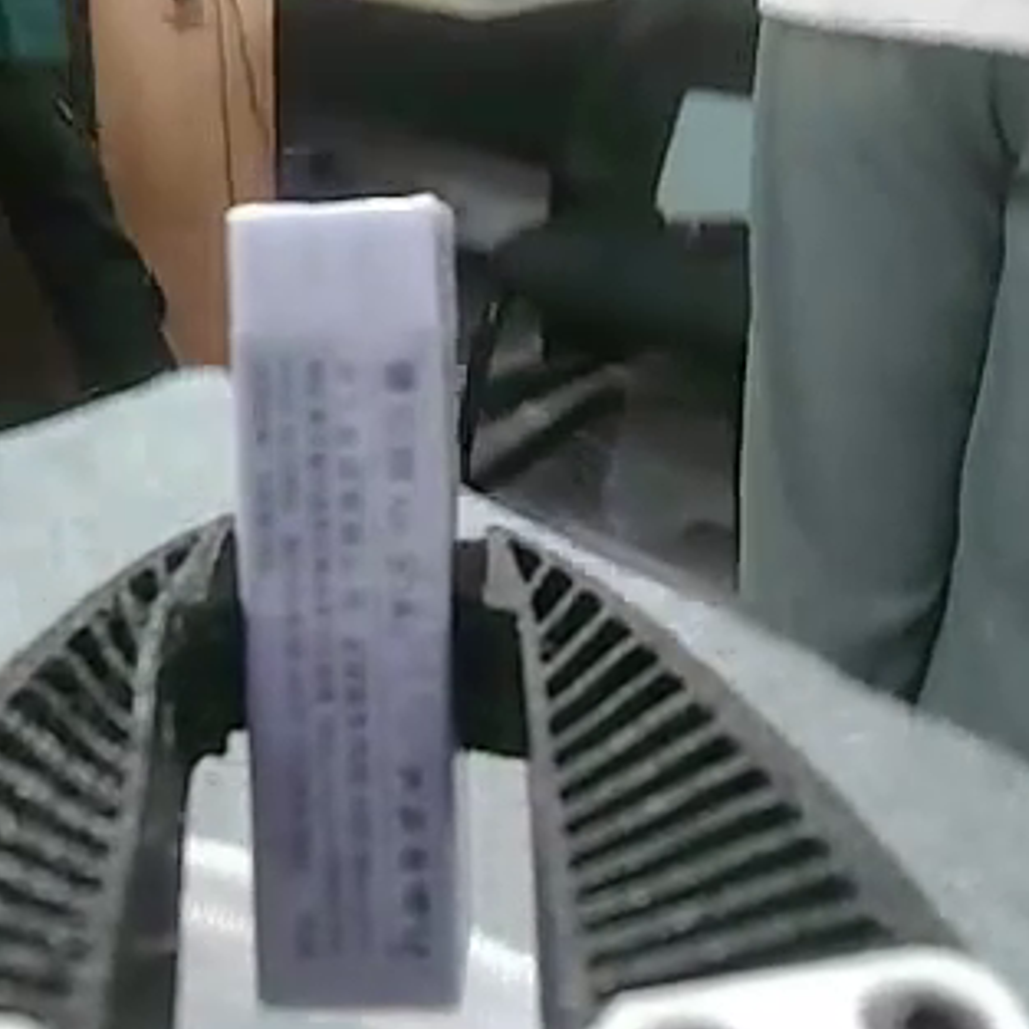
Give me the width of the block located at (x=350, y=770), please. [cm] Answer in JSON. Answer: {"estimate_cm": 1.7}
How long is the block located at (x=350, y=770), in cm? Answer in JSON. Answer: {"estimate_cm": 6.6}
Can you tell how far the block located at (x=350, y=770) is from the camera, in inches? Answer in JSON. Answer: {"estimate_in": 4.8}
